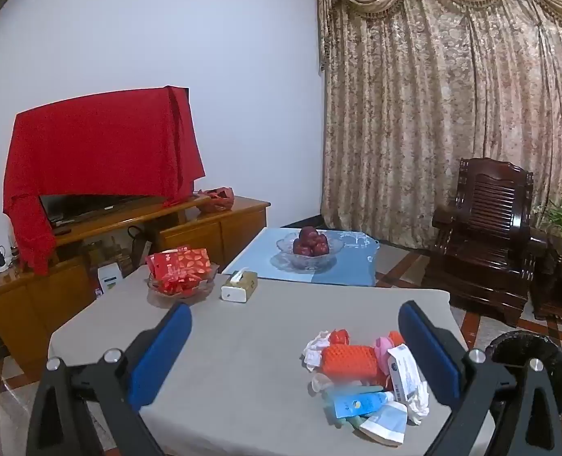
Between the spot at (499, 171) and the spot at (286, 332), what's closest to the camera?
The spot at (286, 332).
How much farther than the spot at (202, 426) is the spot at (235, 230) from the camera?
1.30 metres.
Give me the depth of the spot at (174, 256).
0.84 metres.
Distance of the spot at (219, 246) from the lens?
1.58 metres.
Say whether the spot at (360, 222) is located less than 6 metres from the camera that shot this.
Yes.
